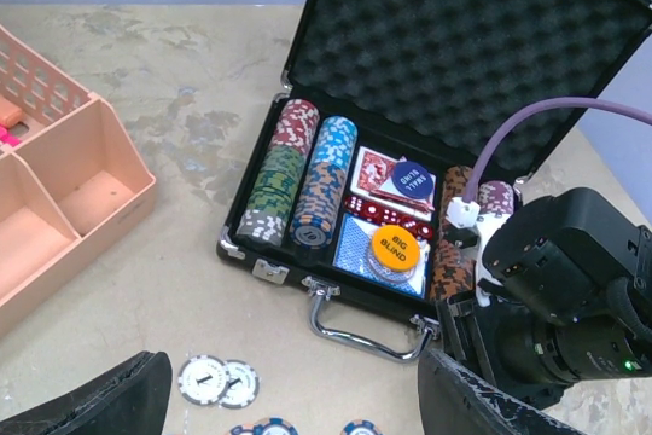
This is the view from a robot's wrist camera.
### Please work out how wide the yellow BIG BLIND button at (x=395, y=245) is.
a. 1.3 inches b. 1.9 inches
b. 1.9 inches

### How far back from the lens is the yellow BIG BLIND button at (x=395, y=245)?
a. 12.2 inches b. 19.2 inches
b. 19.2 inches

